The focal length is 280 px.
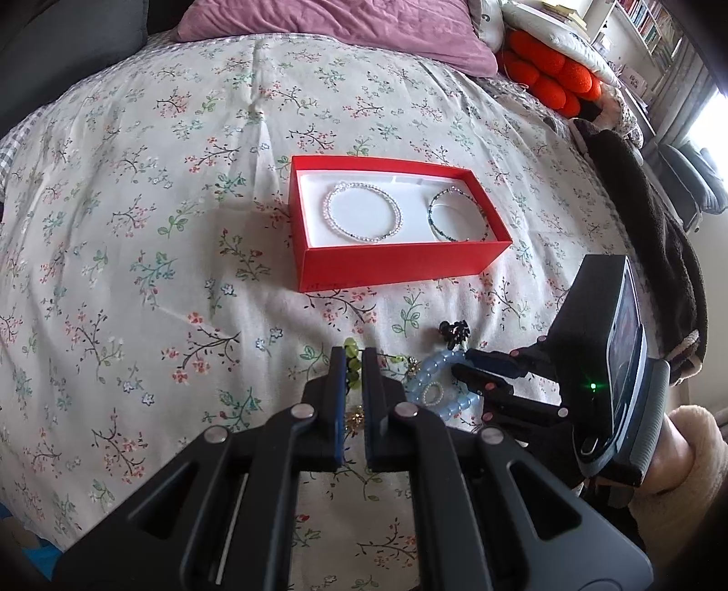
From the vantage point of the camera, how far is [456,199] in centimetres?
24.1

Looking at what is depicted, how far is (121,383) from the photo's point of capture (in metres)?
0.139

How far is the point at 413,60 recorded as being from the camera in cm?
42.8

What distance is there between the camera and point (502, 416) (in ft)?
0.487

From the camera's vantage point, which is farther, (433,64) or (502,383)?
(433,64)

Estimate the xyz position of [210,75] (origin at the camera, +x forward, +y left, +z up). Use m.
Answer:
(0.272, 0.200, 0.298)

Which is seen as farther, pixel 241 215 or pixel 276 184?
pixel 276 184

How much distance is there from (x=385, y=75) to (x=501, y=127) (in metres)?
0.229

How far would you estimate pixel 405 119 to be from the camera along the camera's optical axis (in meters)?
0.343

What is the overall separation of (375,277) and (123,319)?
0.201 m

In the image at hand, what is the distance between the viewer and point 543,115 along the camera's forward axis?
46.5cm

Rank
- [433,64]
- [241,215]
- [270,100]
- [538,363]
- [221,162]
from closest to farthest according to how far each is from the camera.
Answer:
[538,363]
[241,215]
[221,162]
[270,100]
[433,64]

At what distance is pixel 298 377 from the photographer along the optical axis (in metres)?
0.181

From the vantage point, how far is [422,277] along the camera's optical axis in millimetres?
232

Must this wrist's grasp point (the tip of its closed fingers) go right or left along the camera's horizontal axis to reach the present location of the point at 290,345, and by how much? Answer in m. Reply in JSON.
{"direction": "left", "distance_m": 0.043}

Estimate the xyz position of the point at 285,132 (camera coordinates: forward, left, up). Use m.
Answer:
(0.276, 0.076, 0.174)

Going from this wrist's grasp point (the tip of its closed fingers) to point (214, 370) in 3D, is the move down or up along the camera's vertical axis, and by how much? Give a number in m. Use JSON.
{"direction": "down", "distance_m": 0.022}

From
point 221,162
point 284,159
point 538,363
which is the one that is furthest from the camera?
point 284,159

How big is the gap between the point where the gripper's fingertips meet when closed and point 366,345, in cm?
7.2

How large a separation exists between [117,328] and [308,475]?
175mm

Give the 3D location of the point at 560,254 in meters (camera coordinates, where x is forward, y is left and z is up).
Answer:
(0.303, -0.284, 0.043)

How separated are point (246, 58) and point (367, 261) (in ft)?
1.253

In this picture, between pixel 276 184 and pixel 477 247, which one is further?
pixel 276 184

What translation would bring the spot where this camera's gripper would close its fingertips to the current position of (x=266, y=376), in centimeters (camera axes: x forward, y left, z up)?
(4.5, 5.7, -2.6)

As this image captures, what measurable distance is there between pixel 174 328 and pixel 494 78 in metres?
0.899

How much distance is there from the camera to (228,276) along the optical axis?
0.633ft

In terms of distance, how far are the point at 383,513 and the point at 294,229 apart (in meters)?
0.219
